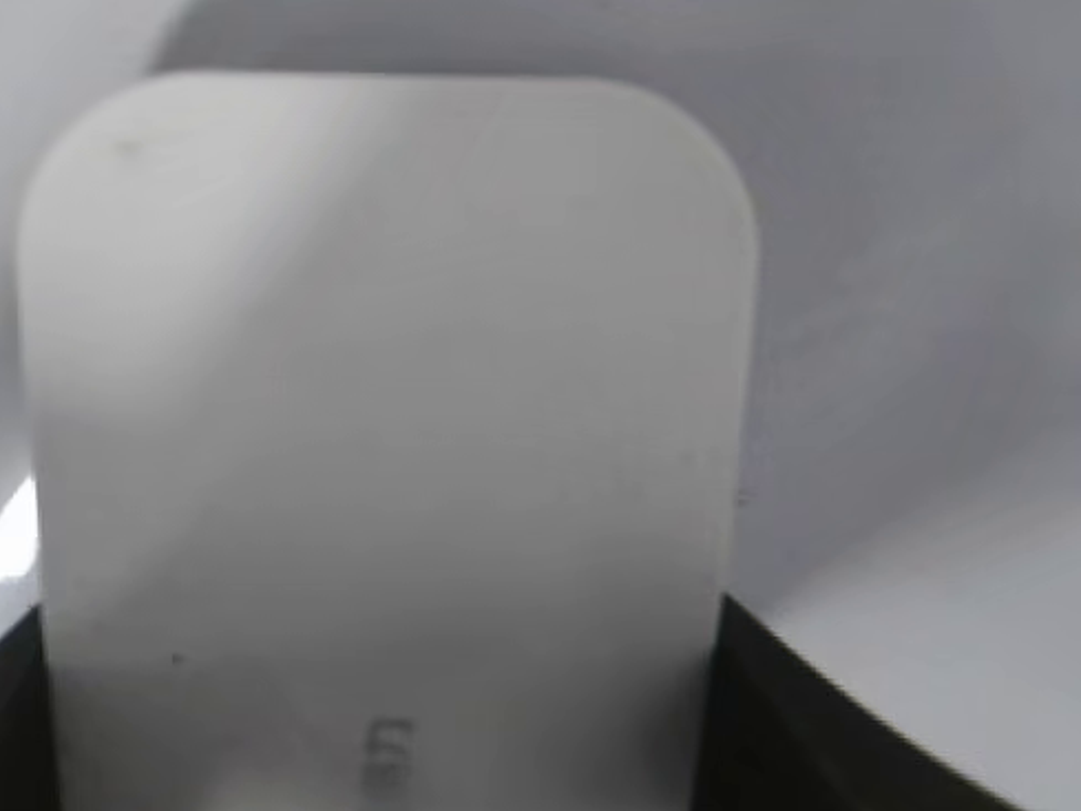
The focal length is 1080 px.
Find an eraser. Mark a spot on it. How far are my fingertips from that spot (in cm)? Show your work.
Where the fingertips would meet: pixel (379, 653), depth ≈ 12.1 cm
Eraser: pixel (385, 491), depth ≈ 9.9 cm
Ahead = object depth − fingertip depth = 9.9 − 12.1 = -2.2 cm
Right of the fingertips ≈ 0.1 cm
Down from the fingertips ≈ -1.9 cm
Straight-line distance = √(ahead² + right² + down²) = √((-2.2)² + 0.1² + (-1.9)²) = 2.9 cm
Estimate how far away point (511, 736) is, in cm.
10.6
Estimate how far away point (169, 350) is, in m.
0.10
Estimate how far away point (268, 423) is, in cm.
9.8
